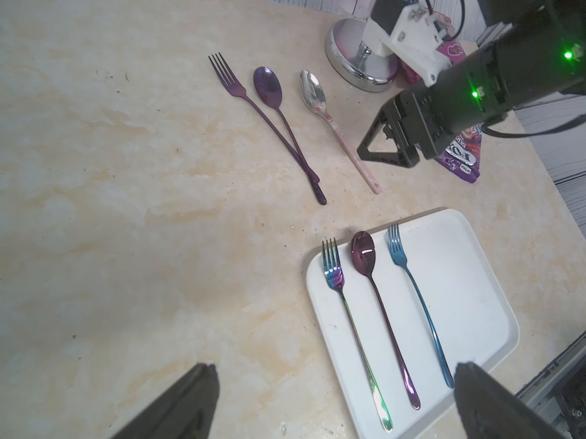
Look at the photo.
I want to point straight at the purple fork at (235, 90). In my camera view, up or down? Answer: Up.
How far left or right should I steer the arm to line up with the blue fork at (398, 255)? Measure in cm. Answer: Right by 10.3 centimeters.
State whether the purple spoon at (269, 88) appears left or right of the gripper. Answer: Left.
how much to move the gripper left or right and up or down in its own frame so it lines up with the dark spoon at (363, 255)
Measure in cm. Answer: Right by 4.9 centimeters; down by 9.1 centimeters.
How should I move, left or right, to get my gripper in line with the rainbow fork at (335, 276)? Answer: Right.
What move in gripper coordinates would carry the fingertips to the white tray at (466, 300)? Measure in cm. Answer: Right by 21.1 centimeters; down by 17.9 centimeters; forward by 22.0 centimeters.
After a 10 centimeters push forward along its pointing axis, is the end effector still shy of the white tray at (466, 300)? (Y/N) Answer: Y.
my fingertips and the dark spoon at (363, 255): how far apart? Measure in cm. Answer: Approx. 22.5 centimeters.
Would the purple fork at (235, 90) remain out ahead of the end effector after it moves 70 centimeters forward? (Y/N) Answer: N.
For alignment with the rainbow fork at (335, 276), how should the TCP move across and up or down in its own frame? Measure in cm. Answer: Right by 1.3 centimeters; down by 10.3 centimeters.
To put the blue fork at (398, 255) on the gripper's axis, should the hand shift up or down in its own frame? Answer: Down.
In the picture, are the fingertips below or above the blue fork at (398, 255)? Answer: Below.
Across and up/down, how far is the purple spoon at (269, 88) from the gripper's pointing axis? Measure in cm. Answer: Left by 7.5 centimeters; up by 8.3 centimeters.
